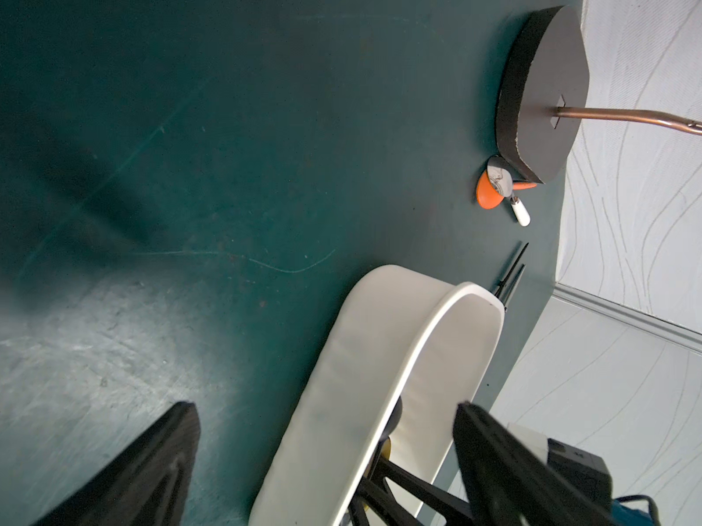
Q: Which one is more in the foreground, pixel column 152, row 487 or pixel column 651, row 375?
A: pixel column 152, row 487
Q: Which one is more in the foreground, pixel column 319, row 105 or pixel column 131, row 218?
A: pixel column 131, row 218
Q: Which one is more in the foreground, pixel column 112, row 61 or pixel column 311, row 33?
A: pixel column 112, row 61
